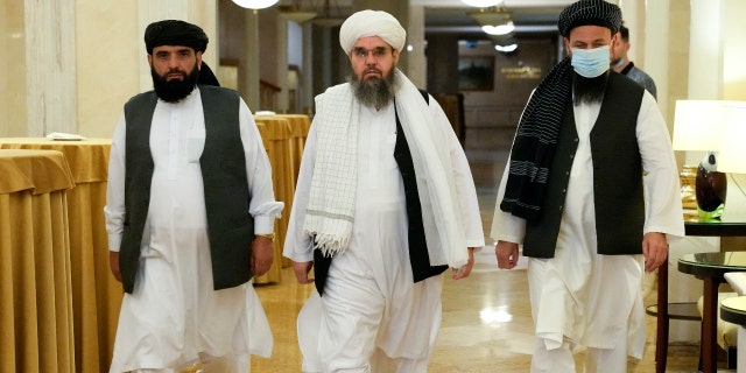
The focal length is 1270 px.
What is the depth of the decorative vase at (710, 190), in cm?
642.2
